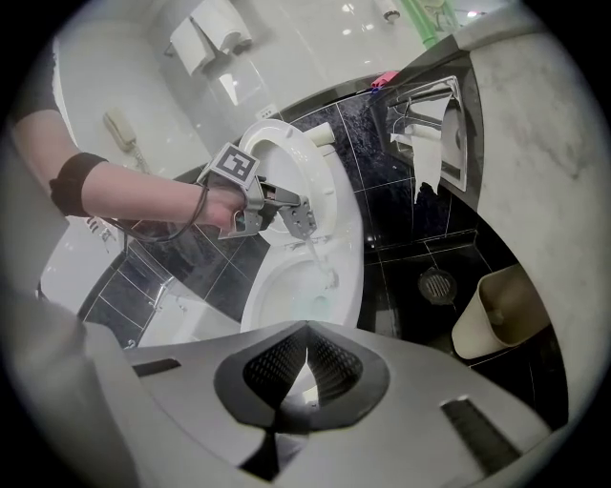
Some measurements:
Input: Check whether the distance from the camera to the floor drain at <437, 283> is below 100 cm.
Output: yes
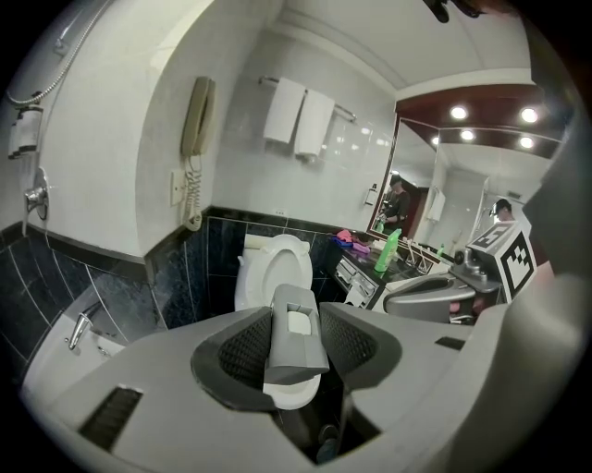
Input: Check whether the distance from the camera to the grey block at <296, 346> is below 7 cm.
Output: no
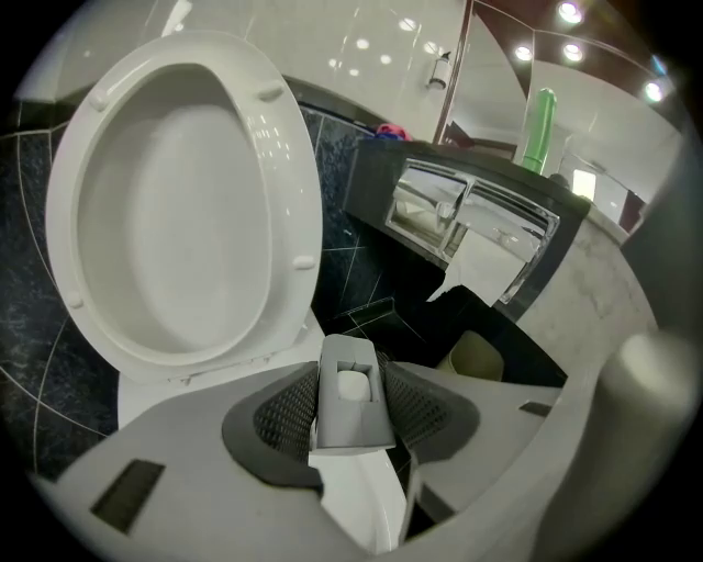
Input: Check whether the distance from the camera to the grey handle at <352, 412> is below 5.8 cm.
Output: no
